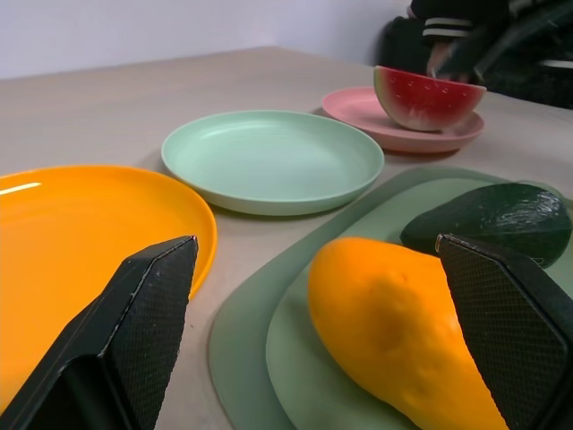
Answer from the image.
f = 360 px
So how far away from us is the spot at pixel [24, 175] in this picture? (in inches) Looks like 10.4 inches.
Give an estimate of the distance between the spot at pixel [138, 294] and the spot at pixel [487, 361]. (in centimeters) Around 7.5 centimeters, point to point.
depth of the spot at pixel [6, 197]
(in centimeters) 25.5 centimeters or so.
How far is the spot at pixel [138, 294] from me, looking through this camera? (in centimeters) That's 6.7 centimeters.
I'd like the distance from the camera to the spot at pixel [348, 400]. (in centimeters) 13.7 centimeters, roughly.
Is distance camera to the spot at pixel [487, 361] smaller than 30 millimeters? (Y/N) N
